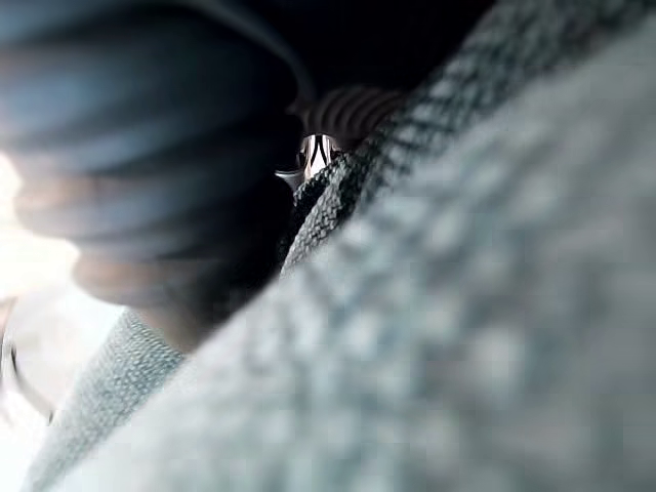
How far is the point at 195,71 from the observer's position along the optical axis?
8.3 cm

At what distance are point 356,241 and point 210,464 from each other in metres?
0.042

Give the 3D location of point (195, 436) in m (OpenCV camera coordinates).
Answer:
(-0.020, 0.029, 0.050)

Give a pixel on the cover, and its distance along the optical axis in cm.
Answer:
(410, 328), 6.2 cm

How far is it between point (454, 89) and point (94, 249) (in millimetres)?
103

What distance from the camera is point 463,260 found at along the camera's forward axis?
0.203 feet

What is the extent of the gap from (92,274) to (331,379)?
3.17 inches

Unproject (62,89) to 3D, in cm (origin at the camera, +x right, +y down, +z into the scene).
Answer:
(-6.4, -4.2, 7.6)

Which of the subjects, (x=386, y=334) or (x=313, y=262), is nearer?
(x=313, y=262)

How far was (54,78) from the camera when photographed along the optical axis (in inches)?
2.92

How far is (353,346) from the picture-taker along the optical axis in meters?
0.066

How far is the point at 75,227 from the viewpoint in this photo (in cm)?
8.8

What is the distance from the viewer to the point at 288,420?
6.1 cm

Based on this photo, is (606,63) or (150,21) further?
(150,21)

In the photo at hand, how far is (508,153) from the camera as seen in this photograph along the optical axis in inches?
2.51

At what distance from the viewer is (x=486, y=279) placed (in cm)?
5.8

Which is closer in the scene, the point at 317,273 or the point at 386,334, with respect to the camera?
the point at 317,273

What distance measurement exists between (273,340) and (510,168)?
0.057 m
